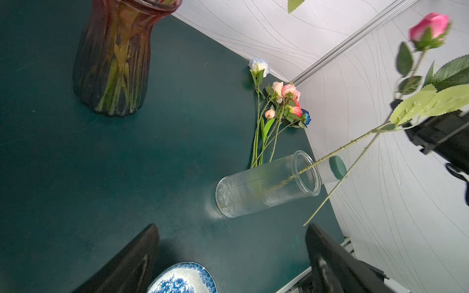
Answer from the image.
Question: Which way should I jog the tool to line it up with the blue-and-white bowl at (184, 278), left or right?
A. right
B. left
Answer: B. left

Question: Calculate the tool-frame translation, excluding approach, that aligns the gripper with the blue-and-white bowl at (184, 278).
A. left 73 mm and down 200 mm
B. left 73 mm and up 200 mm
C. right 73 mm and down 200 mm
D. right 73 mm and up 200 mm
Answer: A. left 73 mm and down 200 mm

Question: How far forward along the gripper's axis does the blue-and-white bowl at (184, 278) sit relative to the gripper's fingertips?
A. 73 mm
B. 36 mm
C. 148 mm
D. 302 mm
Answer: A. 73 mm

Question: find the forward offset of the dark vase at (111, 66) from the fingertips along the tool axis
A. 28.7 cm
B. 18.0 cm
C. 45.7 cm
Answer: B. 18.0 cm

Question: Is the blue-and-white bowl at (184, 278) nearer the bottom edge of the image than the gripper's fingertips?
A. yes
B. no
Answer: A. yes

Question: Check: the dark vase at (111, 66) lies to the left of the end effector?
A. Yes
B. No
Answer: A. Yes

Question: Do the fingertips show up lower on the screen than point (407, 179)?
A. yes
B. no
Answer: A. yes

